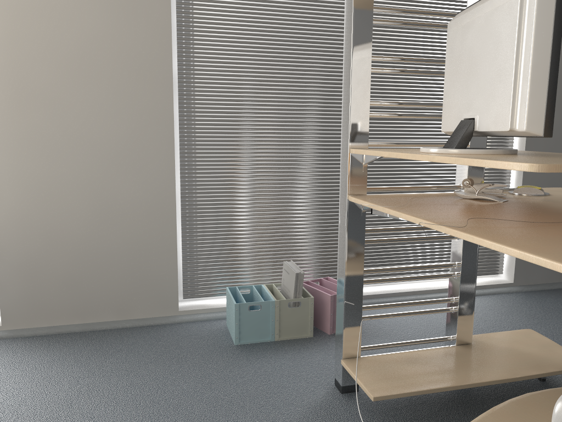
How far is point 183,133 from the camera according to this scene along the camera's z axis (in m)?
2.39

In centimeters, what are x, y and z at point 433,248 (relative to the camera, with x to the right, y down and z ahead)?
(90, 22, 286)

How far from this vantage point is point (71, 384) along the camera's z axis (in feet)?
5.99

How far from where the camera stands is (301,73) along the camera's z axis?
249 cm

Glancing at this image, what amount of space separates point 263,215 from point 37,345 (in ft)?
3.96

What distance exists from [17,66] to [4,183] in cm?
51

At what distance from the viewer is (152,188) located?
232 cm

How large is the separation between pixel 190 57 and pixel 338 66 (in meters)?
0.76

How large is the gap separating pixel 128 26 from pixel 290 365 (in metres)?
1.64

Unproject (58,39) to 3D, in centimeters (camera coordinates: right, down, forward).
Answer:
(-97, -74, 212)

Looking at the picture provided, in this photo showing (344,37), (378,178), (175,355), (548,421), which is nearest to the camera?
(548,421)

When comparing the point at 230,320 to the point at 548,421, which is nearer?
the point at 548,421

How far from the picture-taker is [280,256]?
262 centimetres

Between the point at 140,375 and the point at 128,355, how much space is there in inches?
7.8

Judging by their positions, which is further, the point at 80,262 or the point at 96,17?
the point at 80,262

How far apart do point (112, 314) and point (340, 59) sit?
1722 mm

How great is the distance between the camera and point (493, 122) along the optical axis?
1.18m

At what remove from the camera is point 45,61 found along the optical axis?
6.96 feet

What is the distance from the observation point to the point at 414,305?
72.1 inches

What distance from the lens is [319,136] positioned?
257 centimetres

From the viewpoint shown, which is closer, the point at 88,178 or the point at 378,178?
the point at 88,178

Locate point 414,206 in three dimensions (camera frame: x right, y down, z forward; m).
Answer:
(0.39, -0.01, 1.41)

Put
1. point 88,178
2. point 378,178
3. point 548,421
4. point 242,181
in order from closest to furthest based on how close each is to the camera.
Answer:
point 548,421, point 88,178, point 242,181, point 378,178
